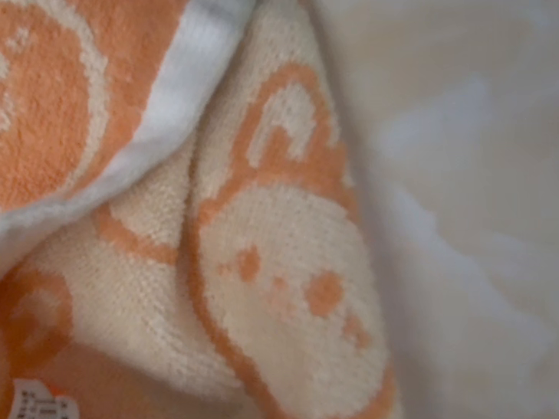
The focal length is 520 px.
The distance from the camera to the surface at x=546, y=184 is 113 mm.
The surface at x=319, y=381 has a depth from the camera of 96 mm.
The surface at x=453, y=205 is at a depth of 113 mm.
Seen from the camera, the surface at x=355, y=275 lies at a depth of 102 mm.
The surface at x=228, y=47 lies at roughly 111 mm from the camera.
